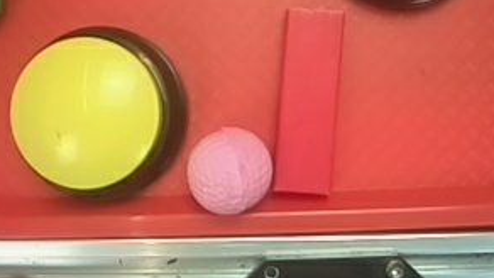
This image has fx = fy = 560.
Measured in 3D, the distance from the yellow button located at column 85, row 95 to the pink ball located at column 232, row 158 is 72 mm.
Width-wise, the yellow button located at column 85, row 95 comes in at 68 mm.
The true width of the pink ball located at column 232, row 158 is 38 mm.
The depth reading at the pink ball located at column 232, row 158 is 250 mm.
